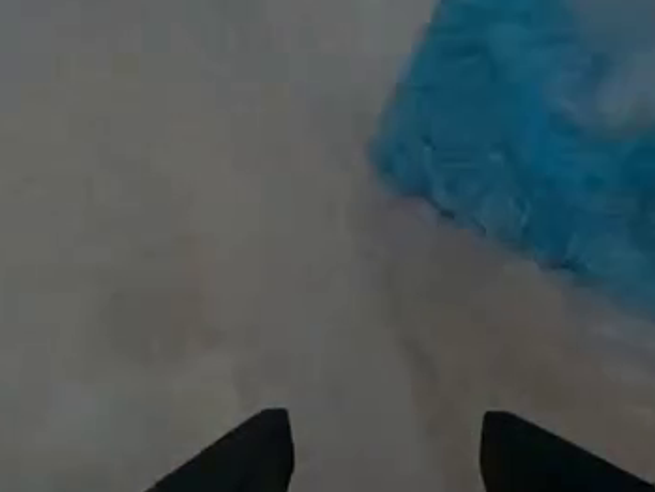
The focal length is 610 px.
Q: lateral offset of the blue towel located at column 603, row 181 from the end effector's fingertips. Right by 5.5 cm.
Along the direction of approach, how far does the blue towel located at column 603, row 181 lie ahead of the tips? 5.1 cm.
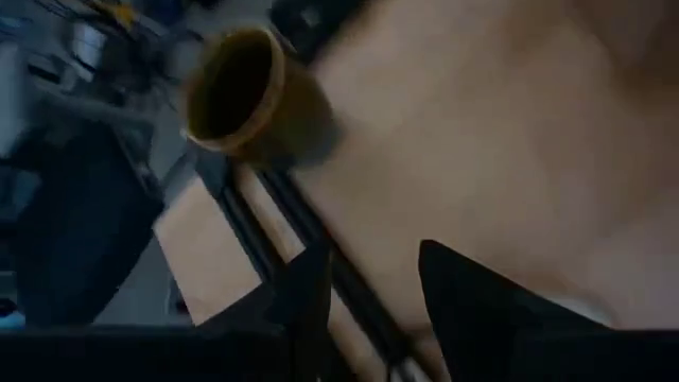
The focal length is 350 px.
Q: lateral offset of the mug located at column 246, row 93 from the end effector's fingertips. Left by 9.6 cm.
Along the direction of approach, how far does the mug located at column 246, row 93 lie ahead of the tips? 22.0 cm.
